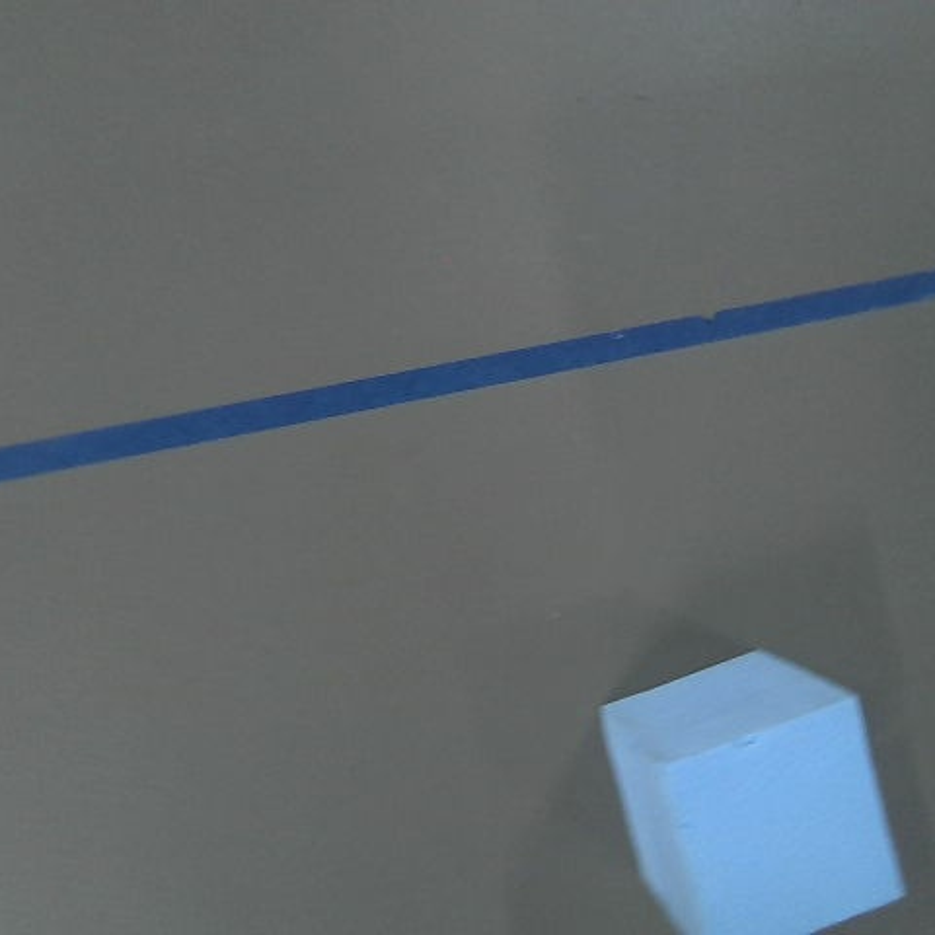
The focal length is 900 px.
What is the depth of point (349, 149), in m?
0.28
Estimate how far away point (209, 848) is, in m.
0.27
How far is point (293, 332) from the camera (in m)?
0.28
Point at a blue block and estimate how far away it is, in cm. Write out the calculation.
Position in the image: (741, 764)
Edges: (629, 832), (872, 768)
Size in pixels = √((872 - 629)² + (832 - 768)²) = 251 px
Real size ≈ 7.9 cm
Distance = focal length × real size / size in pixels = 900 × 7.9 / 251 = 28.3 cm
